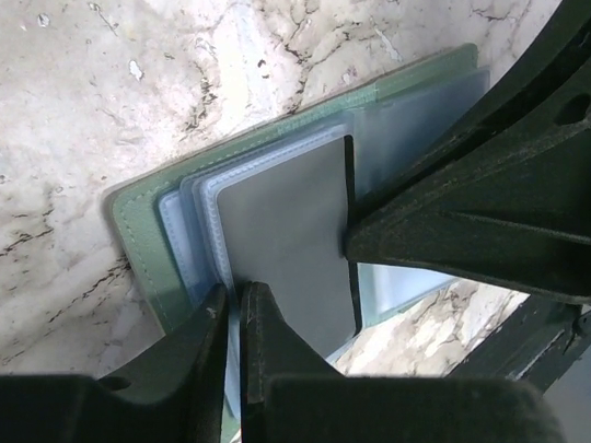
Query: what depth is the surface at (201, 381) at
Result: around 0.072 m
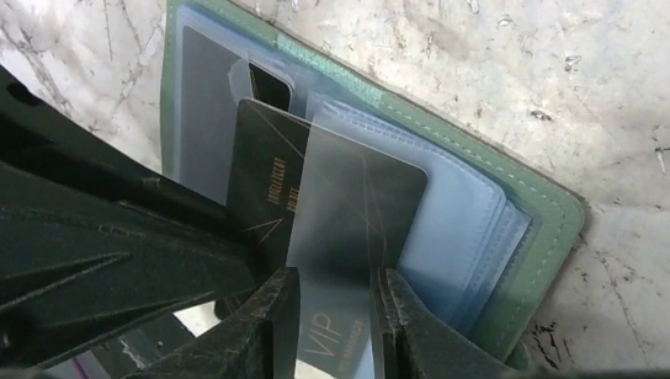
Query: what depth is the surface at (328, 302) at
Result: around 0.162 m
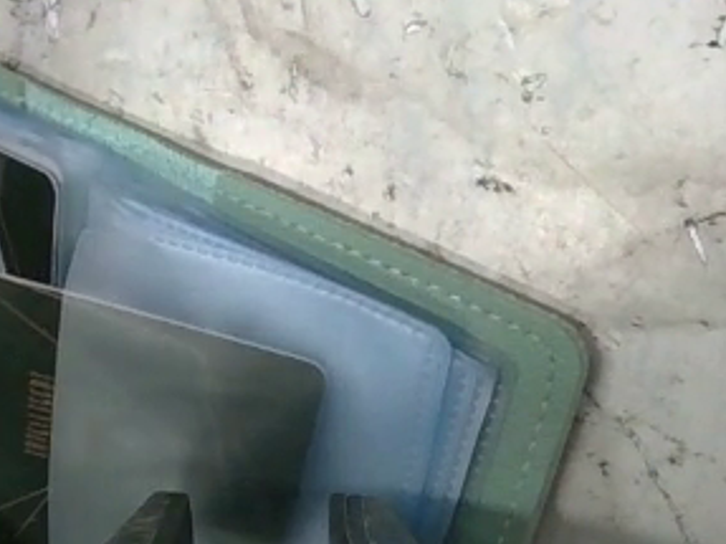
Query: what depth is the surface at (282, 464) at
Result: around 0.150 m
